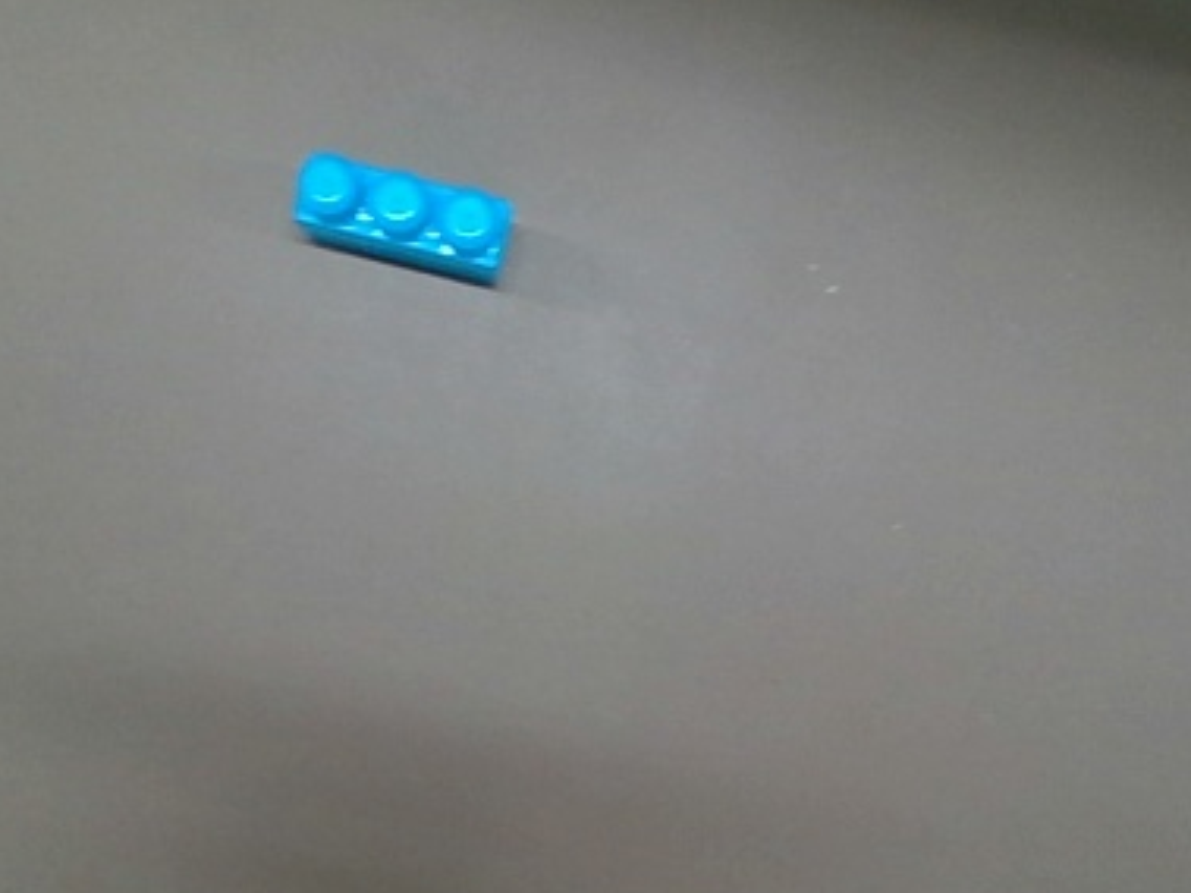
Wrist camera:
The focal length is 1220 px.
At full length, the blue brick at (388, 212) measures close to 9.4 centimeters.
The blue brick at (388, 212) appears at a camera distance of 53.2 centimeters.
